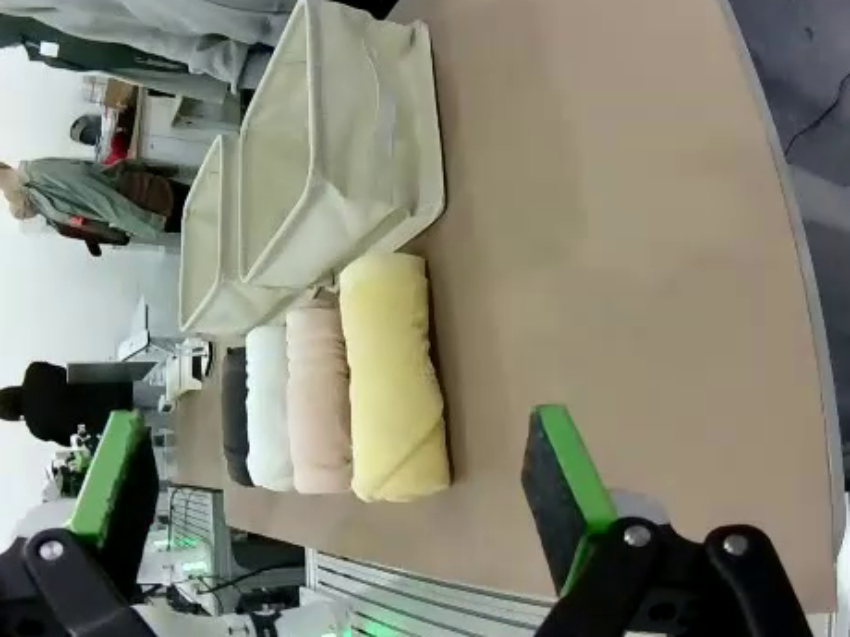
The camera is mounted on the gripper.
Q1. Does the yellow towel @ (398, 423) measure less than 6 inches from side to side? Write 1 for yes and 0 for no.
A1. 1

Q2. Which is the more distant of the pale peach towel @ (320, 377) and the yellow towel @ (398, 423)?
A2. pale peach towel

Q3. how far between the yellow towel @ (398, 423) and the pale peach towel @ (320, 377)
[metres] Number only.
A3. 0.186

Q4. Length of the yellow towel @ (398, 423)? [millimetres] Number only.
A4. 210

